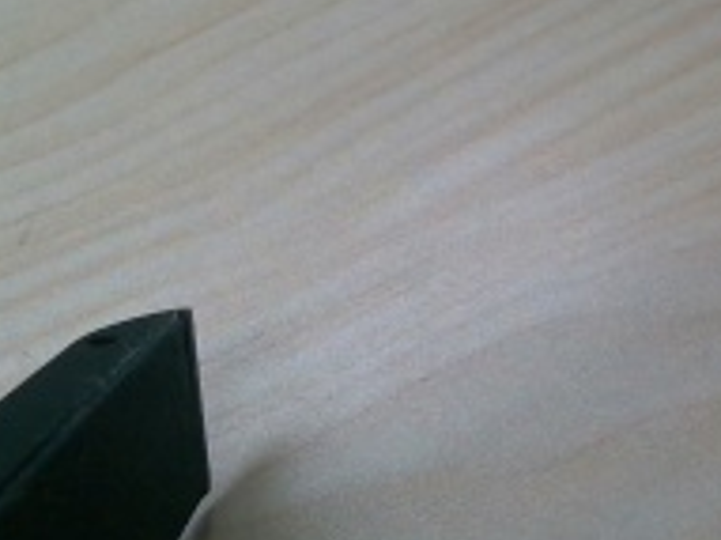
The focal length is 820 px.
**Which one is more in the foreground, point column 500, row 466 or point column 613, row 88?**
point column 500, row 466

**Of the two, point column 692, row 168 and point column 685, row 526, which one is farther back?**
point column 692, row 168

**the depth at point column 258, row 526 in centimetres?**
roughly 10.3 centimeters

